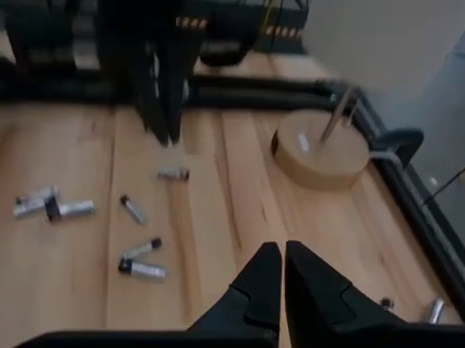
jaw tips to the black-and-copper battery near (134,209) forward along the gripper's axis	0.28 m
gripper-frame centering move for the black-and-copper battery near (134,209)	0.13 m to the left, 0.10 m down
